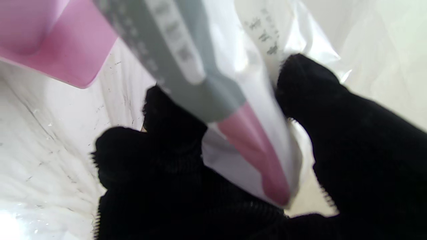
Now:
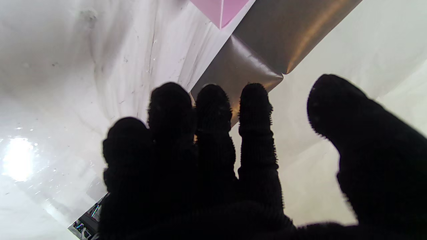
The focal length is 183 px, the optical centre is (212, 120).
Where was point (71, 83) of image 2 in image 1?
out of view
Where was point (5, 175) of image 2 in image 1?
out of view
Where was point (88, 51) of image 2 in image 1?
out of view
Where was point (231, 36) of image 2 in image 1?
hidden
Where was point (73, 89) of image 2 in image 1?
out of view
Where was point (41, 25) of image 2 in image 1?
out of view
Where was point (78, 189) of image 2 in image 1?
out of view
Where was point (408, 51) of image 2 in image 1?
[325, 38]
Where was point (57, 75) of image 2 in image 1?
out of view
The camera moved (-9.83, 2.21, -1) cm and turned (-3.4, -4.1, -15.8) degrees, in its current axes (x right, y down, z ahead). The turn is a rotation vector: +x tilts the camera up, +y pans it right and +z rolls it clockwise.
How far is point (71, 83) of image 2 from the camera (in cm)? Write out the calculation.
Same point in image 1: out of view, so can't triangulate
Estimated depth ≈ 15.6 cm
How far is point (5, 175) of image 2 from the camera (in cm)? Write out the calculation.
Same point in image 1: out of view, so can't triangulate
Estimated depth ≈ 17.1 cm
